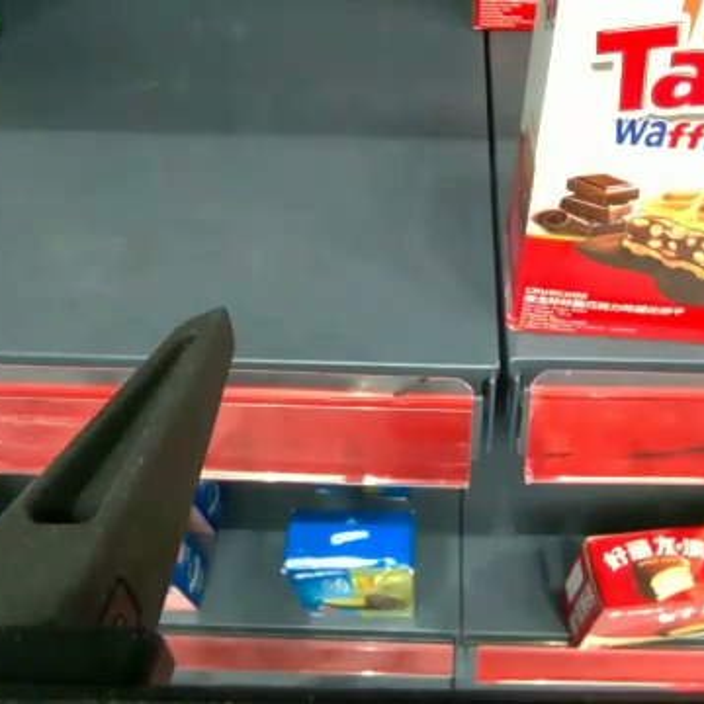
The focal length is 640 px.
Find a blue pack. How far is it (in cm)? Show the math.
Location: (351, 546)
Edge pixels: (284, 563), (413, 563)
Span in pixels = 413 - 284 = 129 px
True span ≈ 9.6 cm
Distance from the camera = focal length × true span / span in pixels = 640 × 9.6 / 129 = 47.6 cm
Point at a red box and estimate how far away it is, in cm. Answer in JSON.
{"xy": [671, 583], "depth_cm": 47.4}
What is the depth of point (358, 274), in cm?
25.6
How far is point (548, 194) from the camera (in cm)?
18.3
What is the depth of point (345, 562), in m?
0.47
